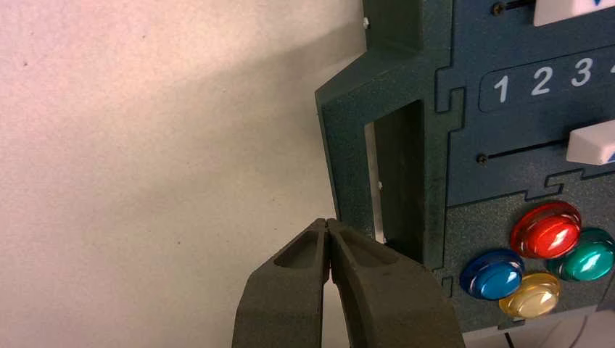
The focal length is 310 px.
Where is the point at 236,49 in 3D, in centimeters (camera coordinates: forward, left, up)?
(17.3, 3.9, 6.9)

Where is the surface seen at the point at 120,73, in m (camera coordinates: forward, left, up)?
(0.175, 0.105, 0.057)

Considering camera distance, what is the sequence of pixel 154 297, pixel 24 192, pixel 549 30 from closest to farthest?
pixel 549 30 < pixel 24 192 < pixel 154 297

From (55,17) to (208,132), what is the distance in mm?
95

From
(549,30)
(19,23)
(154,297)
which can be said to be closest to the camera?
(549,30)

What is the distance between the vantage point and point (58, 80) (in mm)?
174

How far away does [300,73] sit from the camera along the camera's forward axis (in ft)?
0.602

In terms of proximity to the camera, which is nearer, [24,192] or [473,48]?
[473,48]

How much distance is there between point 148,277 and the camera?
0.825 ft

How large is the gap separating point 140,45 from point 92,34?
0.078 ft

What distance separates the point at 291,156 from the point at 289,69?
57mm

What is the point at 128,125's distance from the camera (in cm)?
19.0

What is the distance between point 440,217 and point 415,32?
0.267 ft

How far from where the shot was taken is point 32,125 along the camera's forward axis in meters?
0.185

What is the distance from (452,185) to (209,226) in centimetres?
17.0

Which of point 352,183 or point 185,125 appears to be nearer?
point 352,183

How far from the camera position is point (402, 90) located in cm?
11.1

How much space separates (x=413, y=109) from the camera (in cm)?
12.2

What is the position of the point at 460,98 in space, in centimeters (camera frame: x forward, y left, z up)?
(11.3, -5.6, 2.8)

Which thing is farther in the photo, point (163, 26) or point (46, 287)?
point (46, 287)

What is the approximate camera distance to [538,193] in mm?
140

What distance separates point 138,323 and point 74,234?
107 millimetres

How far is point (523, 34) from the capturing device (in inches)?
4.09
